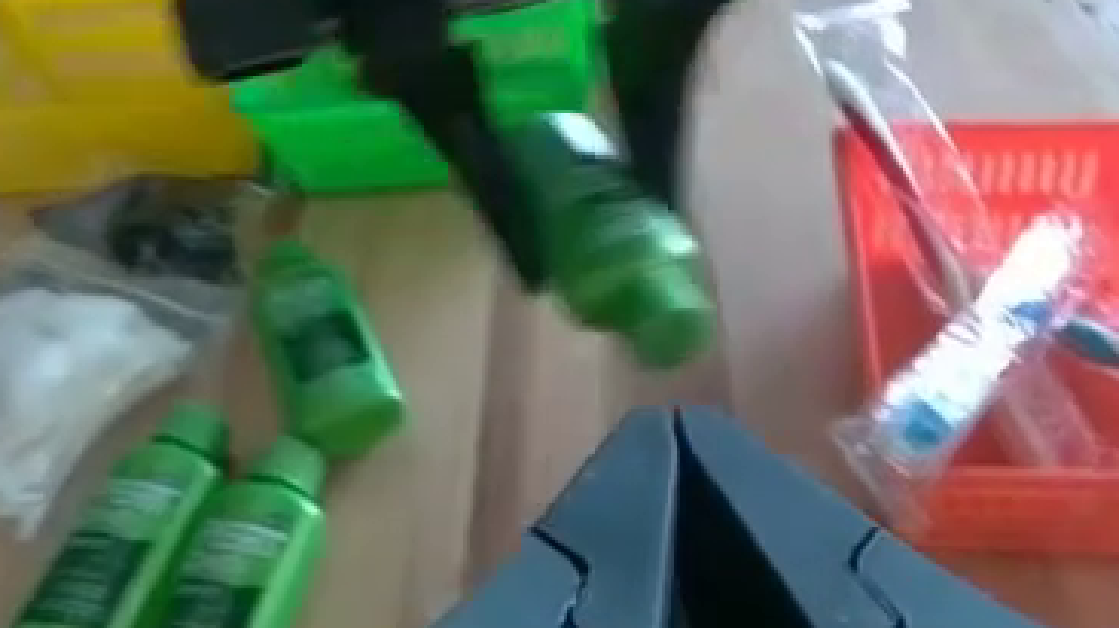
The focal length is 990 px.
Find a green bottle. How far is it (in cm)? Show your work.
Pixel: (236, 595)
Endpoints: (192, 532), (308, 578)
Span in pixels = √((308 - 192)² + (578 - 532)²) = 125 px
Real span ≈ 3.7 cm
Distance from the camera = focal length × real span / span in pixels = 990 × 3.7 / 125 = 29.3 cm
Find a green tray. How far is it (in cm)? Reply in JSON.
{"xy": [343, 138], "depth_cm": 40.4}
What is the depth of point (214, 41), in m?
0.231
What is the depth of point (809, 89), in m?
0.467
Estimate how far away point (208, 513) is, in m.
0.294
